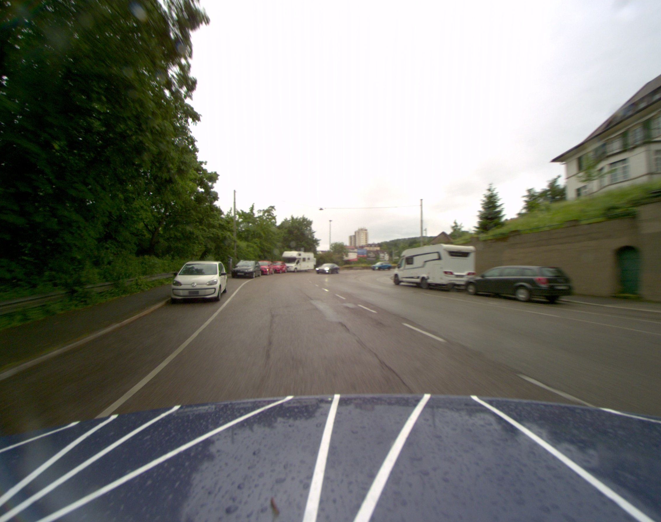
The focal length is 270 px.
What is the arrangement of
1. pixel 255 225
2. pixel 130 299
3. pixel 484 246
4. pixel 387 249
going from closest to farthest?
1. pixel 130 299
2. pixel 484 246
3. pixel 255 225
4. pixel 387 249

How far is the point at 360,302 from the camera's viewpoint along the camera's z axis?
407 inches

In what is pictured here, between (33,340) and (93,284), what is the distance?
121 inches

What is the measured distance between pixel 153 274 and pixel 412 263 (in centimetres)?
1509

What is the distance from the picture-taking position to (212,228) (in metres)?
29.0

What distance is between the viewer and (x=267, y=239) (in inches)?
1478

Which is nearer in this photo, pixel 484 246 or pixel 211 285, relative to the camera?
pixel 211 285

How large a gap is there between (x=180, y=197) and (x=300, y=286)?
9984 mm

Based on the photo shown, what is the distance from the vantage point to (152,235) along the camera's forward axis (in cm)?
2172

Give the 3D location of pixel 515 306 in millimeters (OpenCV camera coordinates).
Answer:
(6782, 1659, 9547)

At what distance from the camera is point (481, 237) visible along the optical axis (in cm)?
2156

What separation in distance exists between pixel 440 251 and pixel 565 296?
6.32 meters

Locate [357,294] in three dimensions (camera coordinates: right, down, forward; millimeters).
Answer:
(1330, 1624, 12786)

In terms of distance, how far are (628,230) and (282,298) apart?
15.3 metres

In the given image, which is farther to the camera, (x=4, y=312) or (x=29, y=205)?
(x=29, y=205)

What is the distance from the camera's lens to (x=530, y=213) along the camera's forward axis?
22.2 metres

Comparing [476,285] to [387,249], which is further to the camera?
[387,249]

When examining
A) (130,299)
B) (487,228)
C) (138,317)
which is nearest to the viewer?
(138,317)

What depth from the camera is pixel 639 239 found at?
10.8 m

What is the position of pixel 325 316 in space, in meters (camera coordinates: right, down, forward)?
(-0.12, 1.64, 7.89)

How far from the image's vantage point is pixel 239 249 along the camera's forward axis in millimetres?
31173

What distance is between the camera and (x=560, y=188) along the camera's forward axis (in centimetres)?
3127

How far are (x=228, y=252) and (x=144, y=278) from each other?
1720cm
